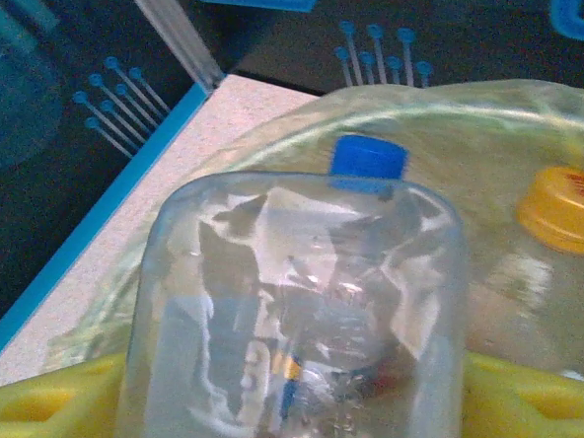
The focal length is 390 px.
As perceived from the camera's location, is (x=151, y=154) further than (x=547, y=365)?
Yes

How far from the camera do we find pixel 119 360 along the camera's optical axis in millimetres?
80

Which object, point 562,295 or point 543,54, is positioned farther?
point 543,54

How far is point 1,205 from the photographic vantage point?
1.836 feet

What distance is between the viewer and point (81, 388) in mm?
69

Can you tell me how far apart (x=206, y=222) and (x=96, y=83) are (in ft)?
2.085

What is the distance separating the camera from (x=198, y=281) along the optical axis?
2.84 inches

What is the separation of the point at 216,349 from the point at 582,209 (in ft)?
0.408

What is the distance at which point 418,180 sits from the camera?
0.602ft

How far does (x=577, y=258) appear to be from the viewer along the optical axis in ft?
0.445

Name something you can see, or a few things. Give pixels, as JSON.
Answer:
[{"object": "clear bottle", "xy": [293, 310]}]

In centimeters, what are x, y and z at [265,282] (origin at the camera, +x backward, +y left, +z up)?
(-7.2, 0.5, -1.2)

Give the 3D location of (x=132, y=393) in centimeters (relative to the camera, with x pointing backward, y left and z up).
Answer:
(-6.7, 2.8, -3.1)

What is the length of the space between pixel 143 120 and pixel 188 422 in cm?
70.2

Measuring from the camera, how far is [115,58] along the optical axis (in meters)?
0.609

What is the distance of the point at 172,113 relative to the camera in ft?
2.358

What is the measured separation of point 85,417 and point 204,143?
0.596m

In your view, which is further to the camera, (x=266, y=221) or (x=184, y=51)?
(x=184, y=51)
